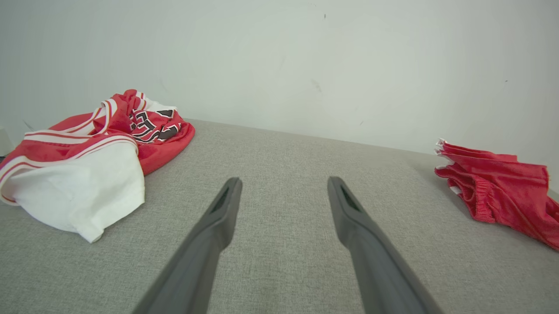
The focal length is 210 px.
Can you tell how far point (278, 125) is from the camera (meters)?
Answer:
0.64 meters
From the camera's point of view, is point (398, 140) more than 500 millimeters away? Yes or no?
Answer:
yes
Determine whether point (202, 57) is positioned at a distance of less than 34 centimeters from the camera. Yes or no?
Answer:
no
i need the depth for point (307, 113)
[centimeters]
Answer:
62 centimeters
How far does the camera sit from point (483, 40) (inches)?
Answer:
21 inches
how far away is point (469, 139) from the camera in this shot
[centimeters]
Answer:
66 centimeters
